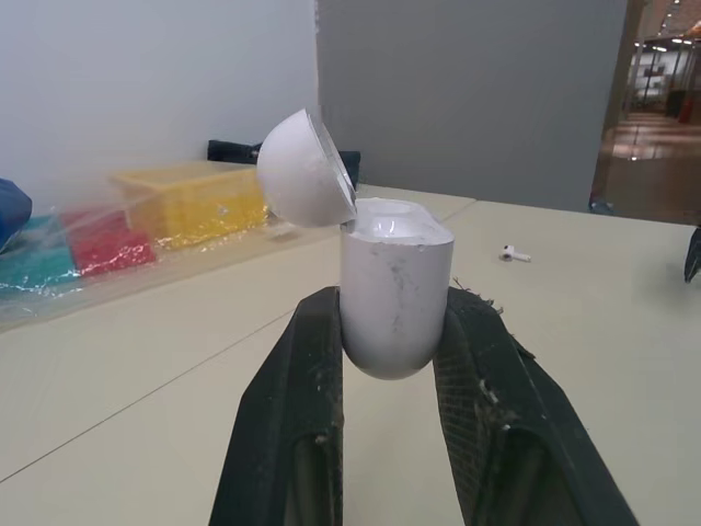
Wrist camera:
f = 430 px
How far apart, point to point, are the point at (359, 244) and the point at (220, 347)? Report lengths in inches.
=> 9.3
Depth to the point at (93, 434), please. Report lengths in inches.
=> 8.3
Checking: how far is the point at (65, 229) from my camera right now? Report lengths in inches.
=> 16.5
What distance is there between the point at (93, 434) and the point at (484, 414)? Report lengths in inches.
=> 8.5
